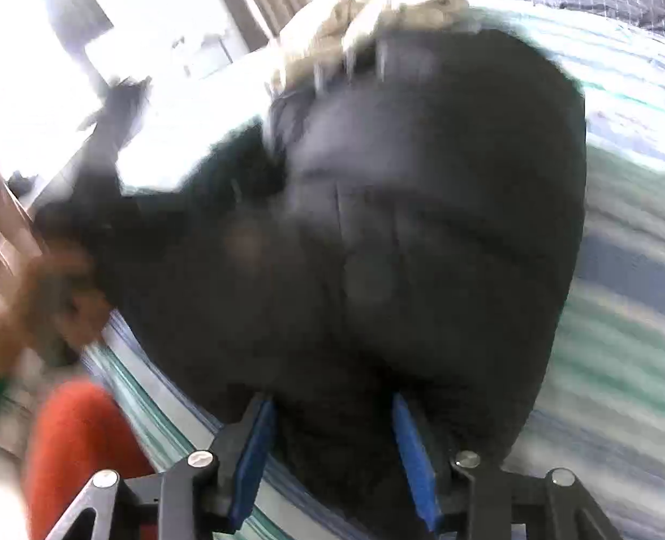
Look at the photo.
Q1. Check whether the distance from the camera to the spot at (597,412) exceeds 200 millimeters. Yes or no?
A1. No.

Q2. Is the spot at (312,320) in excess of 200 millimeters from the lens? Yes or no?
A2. No.

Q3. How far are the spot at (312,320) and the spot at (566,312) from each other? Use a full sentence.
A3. As the crow flies, the spot at (312,320) to the spot at (566,312) is 129 millimeters.

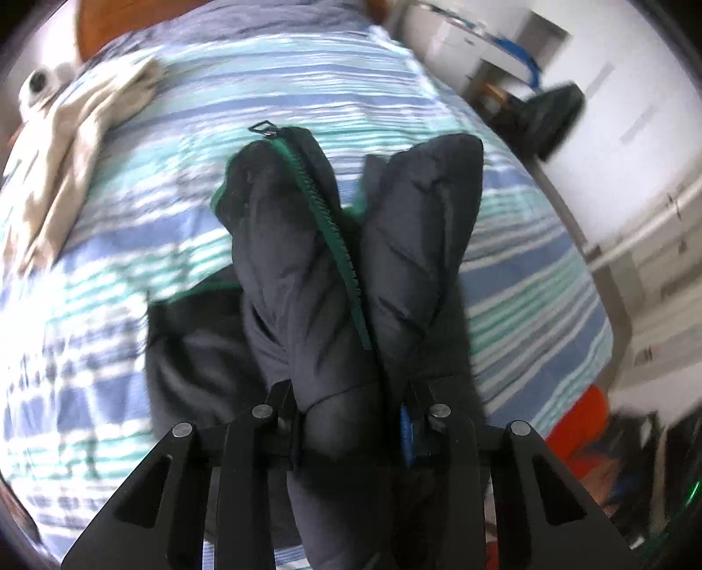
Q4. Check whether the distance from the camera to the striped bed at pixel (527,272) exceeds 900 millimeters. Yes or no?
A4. No.

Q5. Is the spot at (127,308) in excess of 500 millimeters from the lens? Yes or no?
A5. No.

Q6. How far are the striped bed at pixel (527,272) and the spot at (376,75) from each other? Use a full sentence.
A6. As the crow flies, the striped bed at pixel (527,272) to the spot at (376,75) is 725 millimeters.

